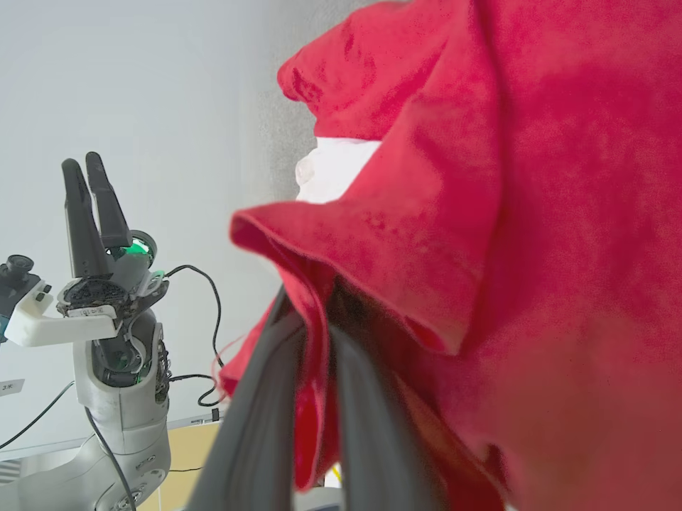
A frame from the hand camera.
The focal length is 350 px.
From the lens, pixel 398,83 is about 16.6 cm away.
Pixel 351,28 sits 18.4 cm from the camera.
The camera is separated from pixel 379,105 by 17.9 cm.
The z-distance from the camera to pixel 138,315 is 29.1 cm.
